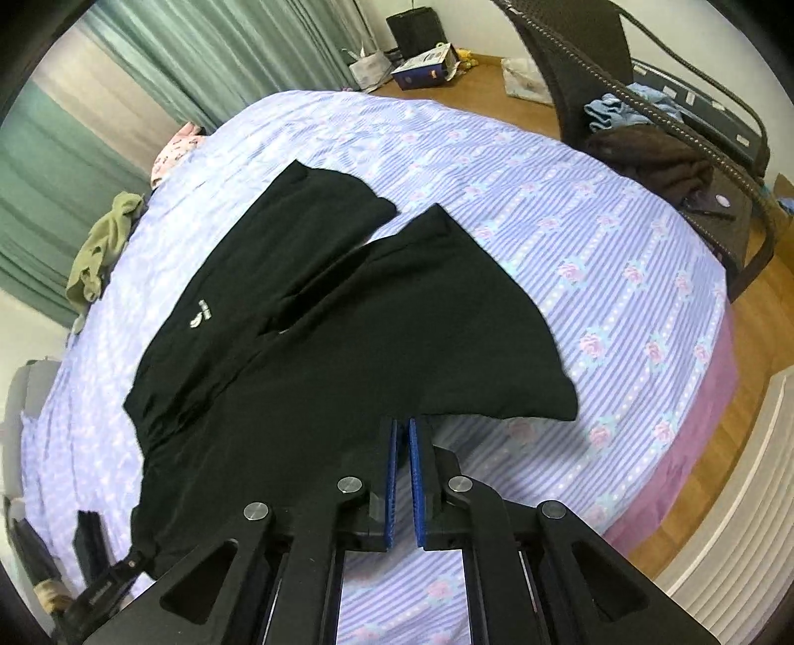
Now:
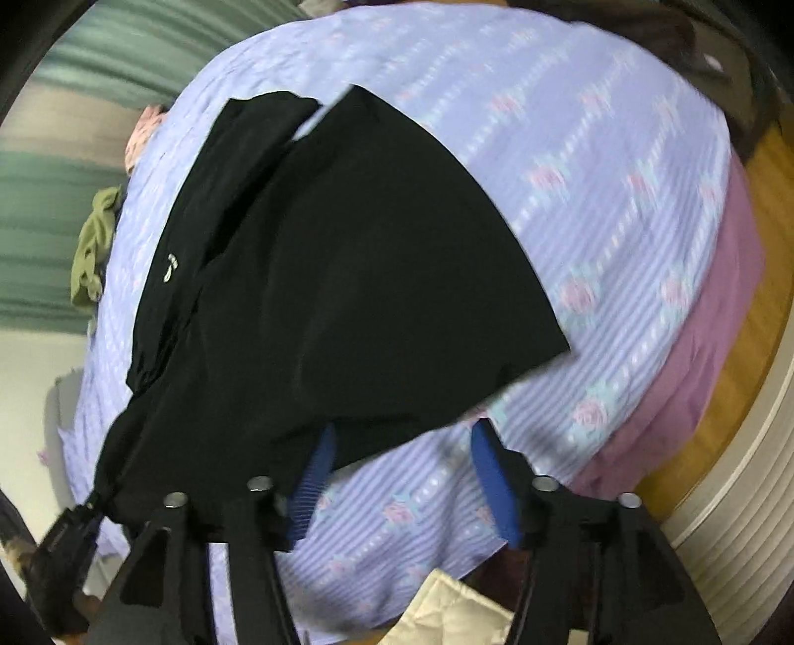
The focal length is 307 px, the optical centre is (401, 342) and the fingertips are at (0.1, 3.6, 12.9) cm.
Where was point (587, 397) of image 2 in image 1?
[595, 504]
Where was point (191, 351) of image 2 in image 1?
[231, 416]
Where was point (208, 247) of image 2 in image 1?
[269, 320]
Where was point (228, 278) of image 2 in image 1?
[287, 357]
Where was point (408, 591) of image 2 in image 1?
out of view
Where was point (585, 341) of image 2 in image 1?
[599, 465]
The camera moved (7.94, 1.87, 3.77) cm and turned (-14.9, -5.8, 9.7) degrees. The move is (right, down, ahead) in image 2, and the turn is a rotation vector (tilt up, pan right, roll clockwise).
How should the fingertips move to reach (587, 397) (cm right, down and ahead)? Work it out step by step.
Match in image 1: (595, 504)
Lens distortion: too large to triangulate
Estimated depth: about 14.1 cm
Right of the camera: about 10.0 cm
Down from the camera: about 3.0 cm
From the fingertips = (right, down, depth) - fingertips = (10.0, 3.0, 14.1) - (0.1, 3.6, 12.9) = (9.9, -0.6, 1.2) cm
Would the fingertips close on that exact spot? no
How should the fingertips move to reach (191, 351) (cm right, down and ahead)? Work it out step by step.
Match in image 1: (231, 416)
Lens distortion: too large to triangulate
Estimated depth: about 26.8 cm
Right of the camera: about -22.2 cm
Down from the camera: about 1.0 cm
From the fingertips = (right, down, depth) - fingertips = (-22.2, 1.0, 26.8) - (0.1, 3.6, 12.9) = (-22.3, -2.6, 13.9) cm
Would the fingertips close on that exact spot? no
